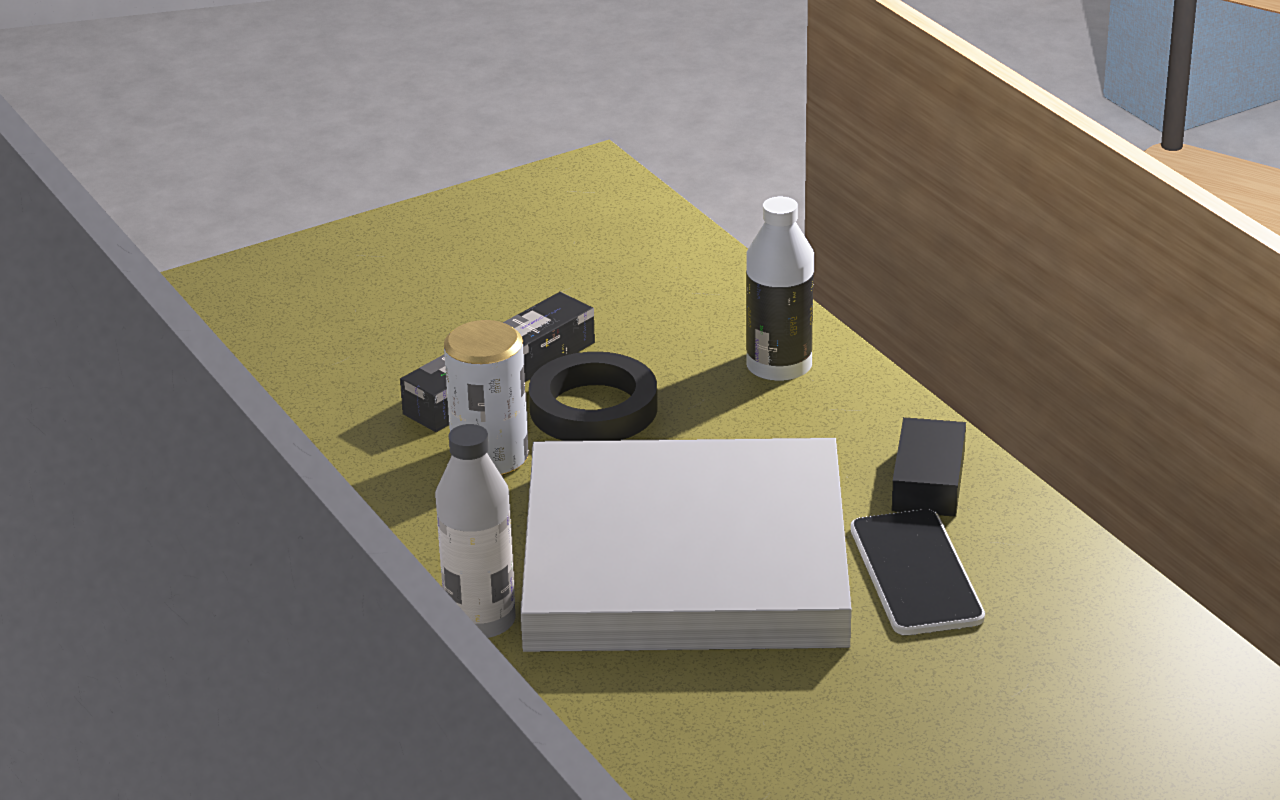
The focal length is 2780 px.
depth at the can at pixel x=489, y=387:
232cm
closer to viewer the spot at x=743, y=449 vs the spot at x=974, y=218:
the spot at x=743, y=449
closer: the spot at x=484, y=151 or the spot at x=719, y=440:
the spot at x=719, y=440
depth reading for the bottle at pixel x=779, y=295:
245cm
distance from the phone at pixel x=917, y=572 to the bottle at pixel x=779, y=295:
33cm
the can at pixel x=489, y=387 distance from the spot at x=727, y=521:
24cm
